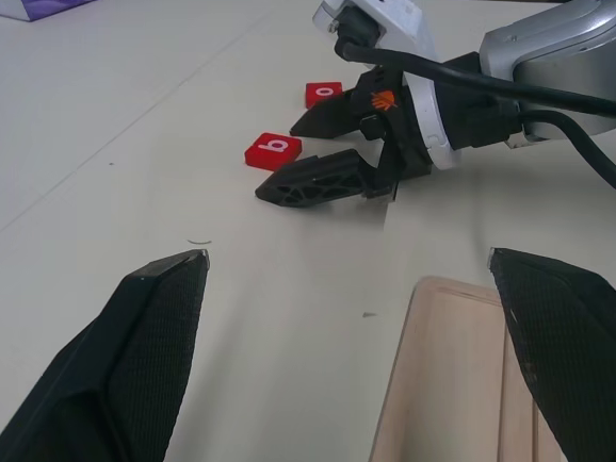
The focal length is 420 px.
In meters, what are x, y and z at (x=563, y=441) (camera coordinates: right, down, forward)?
(0.046, 0.038, 0.075)

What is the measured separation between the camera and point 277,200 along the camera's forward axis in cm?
25.2

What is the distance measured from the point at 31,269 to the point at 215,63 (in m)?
0.284

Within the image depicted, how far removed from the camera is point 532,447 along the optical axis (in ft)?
0.479

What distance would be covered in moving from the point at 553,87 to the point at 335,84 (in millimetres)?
206

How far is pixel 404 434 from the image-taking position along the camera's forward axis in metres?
0.152

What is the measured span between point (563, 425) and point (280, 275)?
15.4 centimetres

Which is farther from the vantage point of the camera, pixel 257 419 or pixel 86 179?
pixel 86 179

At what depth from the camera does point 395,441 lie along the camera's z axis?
150mm

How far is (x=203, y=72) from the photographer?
1.366 feet

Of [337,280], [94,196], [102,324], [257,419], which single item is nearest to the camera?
[102,324]

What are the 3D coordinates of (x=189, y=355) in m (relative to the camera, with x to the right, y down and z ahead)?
(-0.025, 0.026, 0.088)

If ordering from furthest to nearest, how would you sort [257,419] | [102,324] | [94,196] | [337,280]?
[94,196] > [337,280] > [257,419] > [102,324]

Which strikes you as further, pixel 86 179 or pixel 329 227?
pixel 86 179

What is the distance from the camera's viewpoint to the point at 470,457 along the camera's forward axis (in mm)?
146

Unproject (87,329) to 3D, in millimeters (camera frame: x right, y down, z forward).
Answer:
(-36, 16, 68)

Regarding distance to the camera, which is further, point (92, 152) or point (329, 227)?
point (92, 152)

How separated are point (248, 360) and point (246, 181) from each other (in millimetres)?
130

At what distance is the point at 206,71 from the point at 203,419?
347 millimetres

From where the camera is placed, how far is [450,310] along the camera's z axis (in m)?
0.190

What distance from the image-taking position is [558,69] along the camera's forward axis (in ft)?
0.581

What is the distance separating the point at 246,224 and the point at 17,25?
1.961 ft

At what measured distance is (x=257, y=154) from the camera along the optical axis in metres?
0.284
